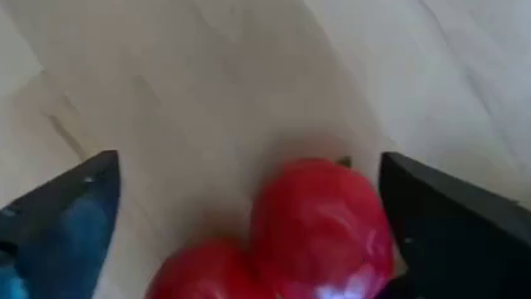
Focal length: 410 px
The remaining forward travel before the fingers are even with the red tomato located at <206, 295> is 50 mm.
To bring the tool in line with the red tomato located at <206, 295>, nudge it left.
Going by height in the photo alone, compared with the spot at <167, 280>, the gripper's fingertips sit higher.
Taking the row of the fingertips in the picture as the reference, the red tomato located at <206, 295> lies below it.
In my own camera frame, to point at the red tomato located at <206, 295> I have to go down.
